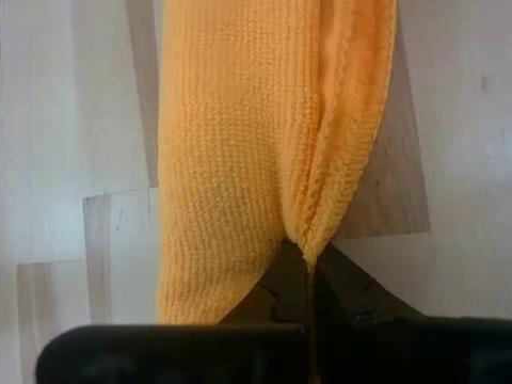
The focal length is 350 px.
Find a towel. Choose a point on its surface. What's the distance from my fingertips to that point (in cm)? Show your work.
Where the fingertips would meet: pixel (300, 252), depth ~ 10.9 cm
Towel: pixel (276, 64), depth ~ 9.1 cm
Ahead = object depth - fingertip depth = 9.1 - 10.9 = -1.8 cm
Right of the fingertips ~ -0.8 cm
Down from the fingertips ~ -5.3 cm
Total distance = sqrt(ahead**2 + right**2 + down**2) = sqrt((-1.8)**2 + (-0.8)**2 + (-5.3)**2) = 5.7 cm
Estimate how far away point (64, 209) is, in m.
0.131
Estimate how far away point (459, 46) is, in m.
0.087
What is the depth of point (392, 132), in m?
0.092
